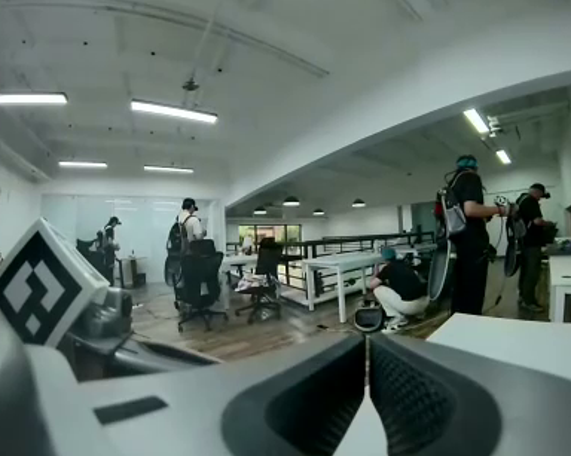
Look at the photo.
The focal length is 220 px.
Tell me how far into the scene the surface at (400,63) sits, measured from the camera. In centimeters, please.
It's 177.9 cm away.
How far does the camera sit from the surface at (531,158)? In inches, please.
Looks like 108.5 in.
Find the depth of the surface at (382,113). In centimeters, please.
Its depth is about 201.4 cm.
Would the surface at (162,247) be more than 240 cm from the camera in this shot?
Yep.
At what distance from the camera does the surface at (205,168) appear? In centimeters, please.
632.0 cm or so.
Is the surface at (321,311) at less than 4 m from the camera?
Yep.
